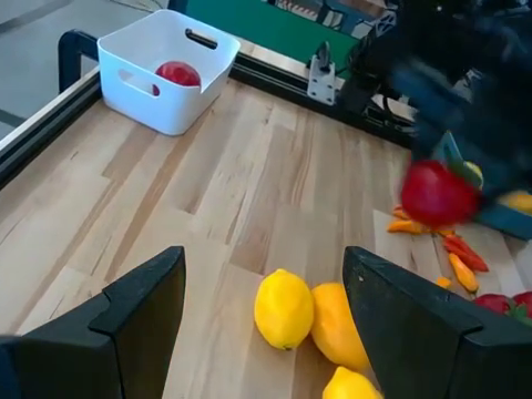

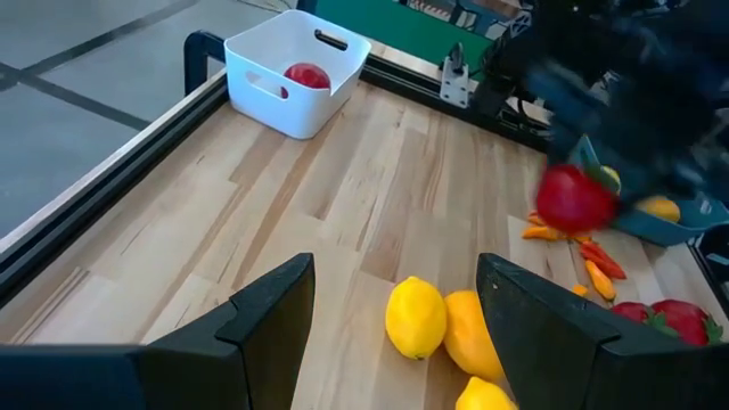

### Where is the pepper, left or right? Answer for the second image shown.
Right

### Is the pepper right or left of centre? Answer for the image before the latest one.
Right

